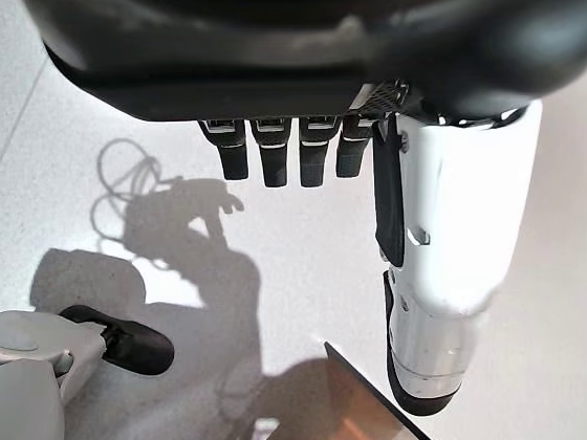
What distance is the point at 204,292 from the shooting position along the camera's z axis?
60.9cm

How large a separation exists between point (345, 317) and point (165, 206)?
1.360ft

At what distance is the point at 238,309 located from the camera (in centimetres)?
62.8

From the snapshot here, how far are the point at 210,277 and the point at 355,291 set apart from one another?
30.5 centimetres

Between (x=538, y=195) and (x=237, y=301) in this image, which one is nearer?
(x=237, y=301)

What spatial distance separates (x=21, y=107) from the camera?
54.2cm

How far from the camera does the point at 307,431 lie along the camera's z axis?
2.112ft

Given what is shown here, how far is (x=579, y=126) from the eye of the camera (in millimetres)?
1113

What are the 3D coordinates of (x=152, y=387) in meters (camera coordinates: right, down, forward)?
(-0.227, 0.268, 0.559)

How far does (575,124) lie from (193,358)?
52.50 inches

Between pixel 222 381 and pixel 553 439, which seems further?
pixel 553 439

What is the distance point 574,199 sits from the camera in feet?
3.459

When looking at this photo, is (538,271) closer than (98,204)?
No

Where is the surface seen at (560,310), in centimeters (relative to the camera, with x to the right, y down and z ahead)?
(74.2, 25.2, 96.1)

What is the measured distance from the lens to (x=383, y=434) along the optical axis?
0.698 metres

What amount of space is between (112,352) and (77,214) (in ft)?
0.738

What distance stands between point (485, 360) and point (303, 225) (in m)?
0.566

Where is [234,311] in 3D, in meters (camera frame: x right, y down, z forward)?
(-0.108, 0.166, 0.625)

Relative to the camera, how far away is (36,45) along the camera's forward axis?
0.558 metres

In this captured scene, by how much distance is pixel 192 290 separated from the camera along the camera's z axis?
60.1 centimetres
